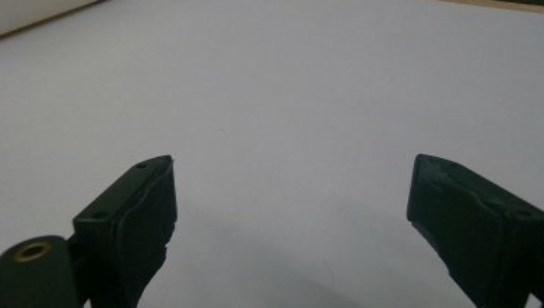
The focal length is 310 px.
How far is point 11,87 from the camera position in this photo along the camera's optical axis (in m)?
0.232

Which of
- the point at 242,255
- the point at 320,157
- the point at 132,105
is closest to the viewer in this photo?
the point at 242,255

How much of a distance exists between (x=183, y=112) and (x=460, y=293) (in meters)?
0.181

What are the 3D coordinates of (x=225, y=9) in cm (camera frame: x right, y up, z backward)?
(-5.3, 16.6, -34.5)

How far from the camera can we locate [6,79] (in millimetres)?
240

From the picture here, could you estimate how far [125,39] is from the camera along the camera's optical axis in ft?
0.949

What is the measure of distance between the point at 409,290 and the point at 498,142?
0.121m

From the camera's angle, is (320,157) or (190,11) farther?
(190,11)

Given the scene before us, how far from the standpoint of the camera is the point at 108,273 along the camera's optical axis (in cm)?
6.4

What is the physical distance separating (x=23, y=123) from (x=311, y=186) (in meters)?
0.196

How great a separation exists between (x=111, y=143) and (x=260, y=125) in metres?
0.094

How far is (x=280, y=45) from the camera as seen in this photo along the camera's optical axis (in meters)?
0.279

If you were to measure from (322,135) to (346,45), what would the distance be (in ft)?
0.423

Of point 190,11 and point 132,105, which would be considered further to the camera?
point 190,11

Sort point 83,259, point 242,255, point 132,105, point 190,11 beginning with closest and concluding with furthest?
point 83,259 < point 242,255 < point 132,105 < point 190,11

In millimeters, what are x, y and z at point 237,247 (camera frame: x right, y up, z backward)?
(-16, -42, -137)

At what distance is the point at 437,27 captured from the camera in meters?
0.305

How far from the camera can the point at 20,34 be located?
11.81 inches

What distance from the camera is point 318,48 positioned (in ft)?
0.899

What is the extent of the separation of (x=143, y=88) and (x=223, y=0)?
19.6 cm

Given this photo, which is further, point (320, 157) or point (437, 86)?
point (437, 86)

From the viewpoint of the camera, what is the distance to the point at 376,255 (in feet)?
0.441

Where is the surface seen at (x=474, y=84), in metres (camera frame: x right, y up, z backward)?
(0.154, 0.052, -0.232)
